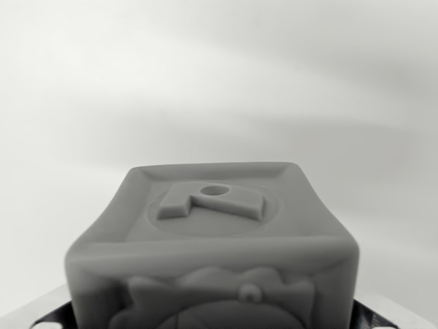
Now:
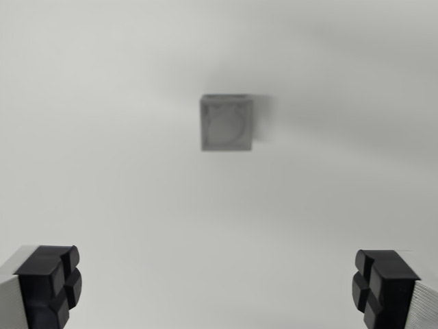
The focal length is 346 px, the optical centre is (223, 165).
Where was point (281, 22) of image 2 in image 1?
out of view
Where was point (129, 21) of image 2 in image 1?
out of view
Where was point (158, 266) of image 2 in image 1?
out of view
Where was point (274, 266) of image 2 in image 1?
out of view
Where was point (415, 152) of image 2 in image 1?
out of view
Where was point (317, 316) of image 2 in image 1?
out of view
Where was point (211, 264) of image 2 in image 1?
out of view
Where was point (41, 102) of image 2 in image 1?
out of view
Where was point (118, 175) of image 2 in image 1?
out of view
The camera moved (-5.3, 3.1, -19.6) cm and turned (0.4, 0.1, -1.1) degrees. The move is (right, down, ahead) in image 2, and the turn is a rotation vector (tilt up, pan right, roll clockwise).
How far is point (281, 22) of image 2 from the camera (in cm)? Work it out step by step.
In image 1: out of view, so can't triangulate
Depth ≈ 37.5 cm
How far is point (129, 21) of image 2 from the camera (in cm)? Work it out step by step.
In image 1: out of view, so can't triangulate
Depth ≈ 38.0 cm
